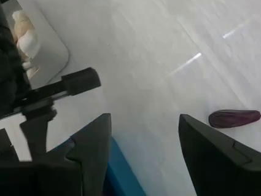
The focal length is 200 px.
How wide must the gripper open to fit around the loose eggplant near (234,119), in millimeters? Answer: 22 mm
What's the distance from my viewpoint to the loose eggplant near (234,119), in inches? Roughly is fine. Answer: 10 in
